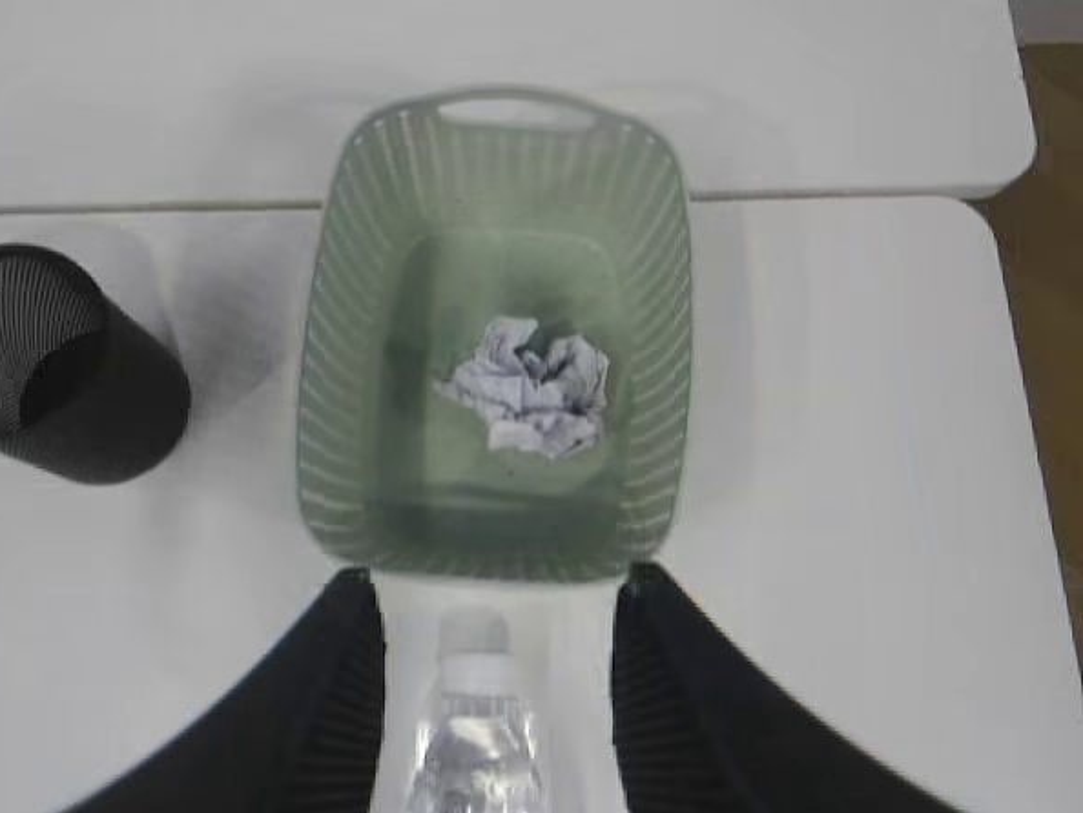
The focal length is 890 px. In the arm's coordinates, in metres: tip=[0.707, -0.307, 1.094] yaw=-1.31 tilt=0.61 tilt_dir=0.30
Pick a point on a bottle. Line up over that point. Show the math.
Bottle: at (476, 802)
Going straight down, the gripper lands at: (499, 577)
Error right in the picture ≈ -0.010 m
Error up in the picture ≈ -0.084 m
Picture right, in the arm's axes = (cos(yaw), sin(yaw)) = (cos(-1.31), sin(-1.31)) = (0.258, -0.966)
Picture up, in the arm's axes = (-sin(yaw), cos(yaw)) = (0.966, 0.258)
Move = error right · picture right + error up · picture up = -0.010 · (0.258, -0.966) + (-0.084) · (0.966, 0.258) = (-0.084, -0.012) m
Goal = tip + move = (0.707, -0.307) + (-0.084, -0.012) = (0.623, -0.319) m
Distance to move = √((-0.084)² + (-0.012)²) = 0.085 m
Lined up before moving (within 0.02 m)? 0.085 ≥ 0.02, so no
